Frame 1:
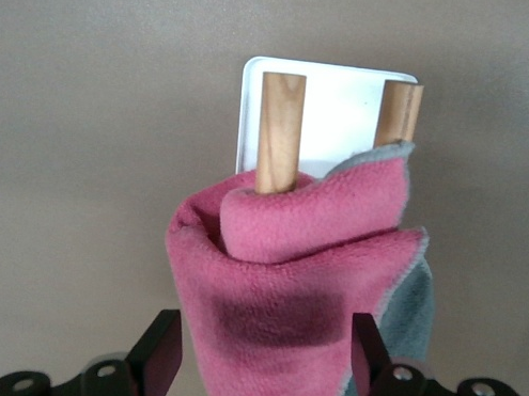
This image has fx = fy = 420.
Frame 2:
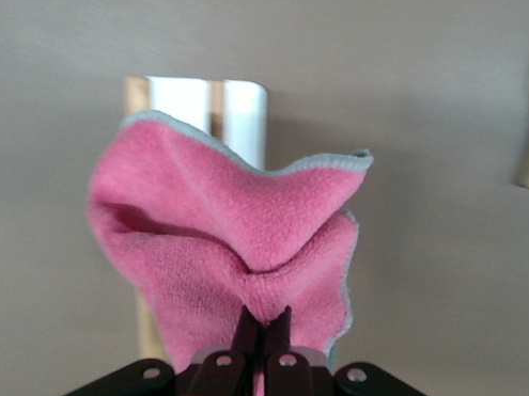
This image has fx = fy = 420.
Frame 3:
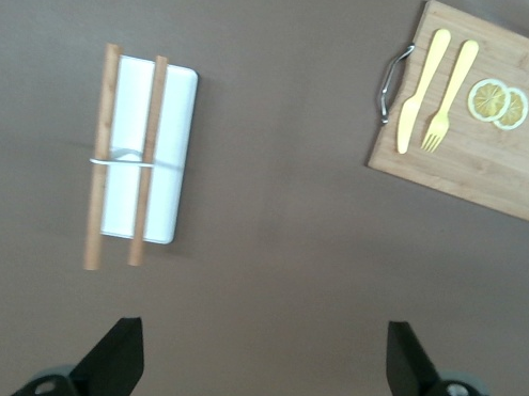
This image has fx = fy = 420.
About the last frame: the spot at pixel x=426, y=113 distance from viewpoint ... 55.9 centimeters
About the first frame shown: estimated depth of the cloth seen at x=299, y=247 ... 14.9 centimeters
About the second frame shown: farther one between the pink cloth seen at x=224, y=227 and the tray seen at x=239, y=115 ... The tray
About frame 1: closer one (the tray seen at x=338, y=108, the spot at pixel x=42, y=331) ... The tray seen at x=338, y=108
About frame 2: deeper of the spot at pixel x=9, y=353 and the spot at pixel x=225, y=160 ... The spot at pixel x=9, y=353
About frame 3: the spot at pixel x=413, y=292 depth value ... 62.2 centimeters
